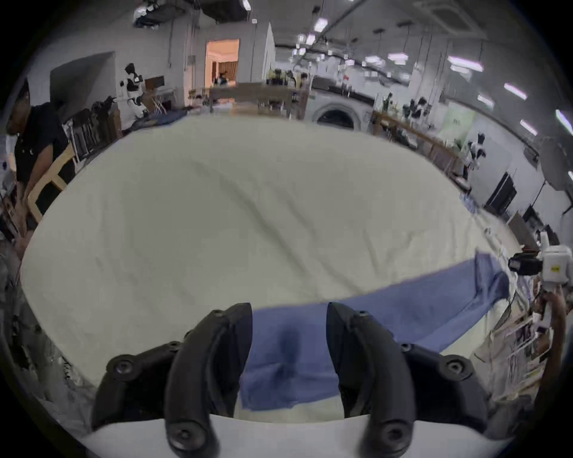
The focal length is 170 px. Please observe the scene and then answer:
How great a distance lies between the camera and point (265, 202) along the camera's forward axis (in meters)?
0.29

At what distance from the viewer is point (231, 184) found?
1.021ft

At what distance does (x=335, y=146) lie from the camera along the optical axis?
1.915ft

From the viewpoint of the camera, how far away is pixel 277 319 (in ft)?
0.54

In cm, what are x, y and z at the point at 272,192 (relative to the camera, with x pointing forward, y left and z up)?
(31.1, 2.6, 6.9)

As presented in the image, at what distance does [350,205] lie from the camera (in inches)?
12.75

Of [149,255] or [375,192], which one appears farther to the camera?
[375,192]

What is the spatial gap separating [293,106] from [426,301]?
1.70 m

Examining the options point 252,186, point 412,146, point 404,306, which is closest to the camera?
point 404,306

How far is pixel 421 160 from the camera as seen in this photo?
0.88 m

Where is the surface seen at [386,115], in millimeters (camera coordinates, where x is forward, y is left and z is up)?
(1133, -900, 1025)

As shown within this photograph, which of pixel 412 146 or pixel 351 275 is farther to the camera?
pixel 412 146

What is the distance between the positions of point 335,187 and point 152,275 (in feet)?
1.22

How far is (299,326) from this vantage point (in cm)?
16.2

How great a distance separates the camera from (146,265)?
0.579 feet

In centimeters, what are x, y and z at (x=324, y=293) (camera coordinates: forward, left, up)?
(19.5, -4.6, -7.8)

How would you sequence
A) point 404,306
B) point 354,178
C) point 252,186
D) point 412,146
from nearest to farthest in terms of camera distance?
point 404,306 → point 252,186 → point 354,178 → point 412,146

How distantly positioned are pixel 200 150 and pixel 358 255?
47.3 centimetres

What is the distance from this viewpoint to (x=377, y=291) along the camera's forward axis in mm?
200

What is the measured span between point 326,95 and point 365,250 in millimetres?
1373

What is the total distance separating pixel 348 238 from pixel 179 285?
25.0 centimetres

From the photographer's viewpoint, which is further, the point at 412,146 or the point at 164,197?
the point at 412,146

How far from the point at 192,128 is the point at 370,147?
0.82 m
